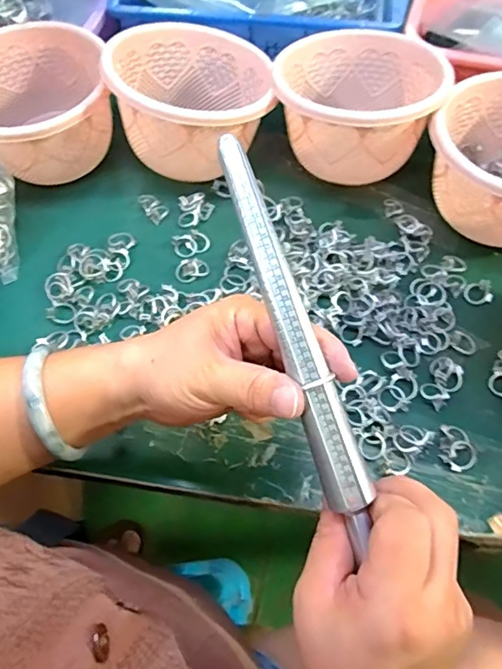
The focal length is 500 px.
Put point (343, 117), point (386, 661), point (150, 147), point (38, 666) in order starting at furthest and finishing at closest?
point (150, 147) → point (343, 117) → point (386, 661) → point (38, 666)

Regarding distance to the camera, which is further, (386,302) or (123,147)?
(123,147)

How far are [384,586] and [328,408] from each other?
0.076 m

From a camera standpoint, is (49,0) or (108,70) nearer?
(108,70)

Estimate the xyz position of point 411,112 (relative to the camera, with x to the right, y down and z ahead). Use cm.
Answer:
(12.5, -17.4, 39.1)

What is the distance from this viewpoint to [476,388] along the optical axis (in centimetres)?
37.0

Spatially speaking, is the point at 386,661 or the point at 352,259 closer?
the point at 386,661

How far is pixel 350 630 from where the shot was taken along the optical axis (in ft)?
0.667

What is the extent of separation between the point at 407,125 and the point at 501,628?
1.422 feet

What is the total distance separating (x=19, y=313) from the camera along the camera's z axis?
408mm

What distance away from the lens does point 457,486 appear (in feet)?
1.101

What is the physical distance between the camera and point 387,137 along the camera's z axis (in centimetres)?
41.1

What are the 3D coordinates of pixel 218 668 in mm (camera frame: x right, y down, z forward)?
(-18, 184, 275)

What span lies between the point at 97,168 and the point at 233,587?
727 mm

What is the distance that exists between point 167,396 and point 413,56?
40.1 cm

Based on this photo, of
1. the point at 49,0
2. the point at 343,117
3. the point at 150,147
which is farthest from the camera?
the point at 49,0

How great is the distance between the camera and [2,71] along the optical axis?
487 mm

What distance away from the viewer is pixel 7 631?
0.523 feet

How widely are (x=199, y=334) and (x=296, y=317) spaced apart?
5.6 cm

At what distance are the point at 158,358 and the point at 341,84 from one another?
384 mm

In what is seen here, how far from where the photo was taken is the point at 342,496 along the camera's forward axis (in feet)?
0.765

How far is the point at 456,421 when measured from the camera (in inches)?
14.06

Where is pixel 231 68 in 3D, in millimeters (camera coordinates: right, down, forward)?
(-19, -261, 490)
